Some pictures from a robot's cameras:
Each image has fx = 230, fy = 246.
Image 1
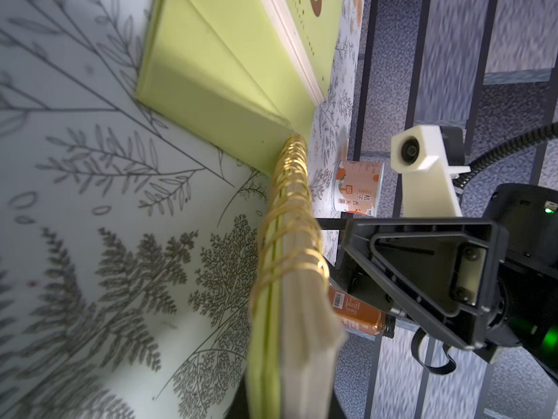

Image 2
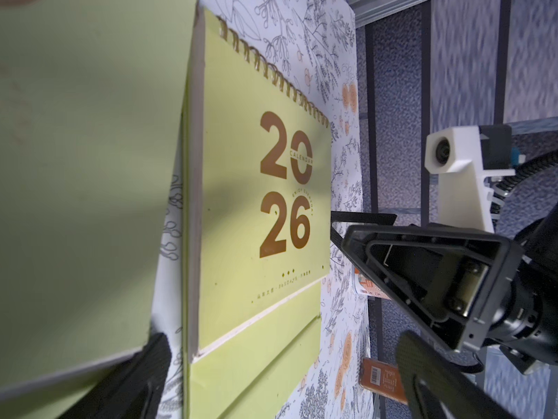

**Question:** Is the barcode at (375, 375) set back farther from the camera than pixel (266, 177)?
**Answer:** Yes.

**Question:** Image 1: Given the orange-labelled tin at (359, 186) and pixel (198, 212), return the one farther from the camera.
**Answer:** The orange-labelled tin at (359, 186).

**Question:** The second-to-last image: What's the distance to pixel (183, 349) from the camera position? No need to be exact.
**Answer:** 4 in.

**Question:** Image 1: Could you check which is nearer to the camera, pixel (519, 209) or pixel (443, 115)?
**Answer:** Pixel (519, 209).

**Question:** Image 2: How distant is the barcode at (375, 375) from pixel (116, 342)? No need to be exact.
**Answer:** 17 in.

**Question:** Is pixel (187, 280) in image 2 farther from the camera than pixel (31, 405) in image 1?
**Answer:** Yes.

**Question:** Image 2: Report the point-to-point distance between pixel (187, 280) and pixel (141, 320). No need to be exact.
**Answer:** 1 in.

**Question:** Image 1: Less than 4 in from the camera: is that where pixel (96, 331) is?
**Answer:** Yes.

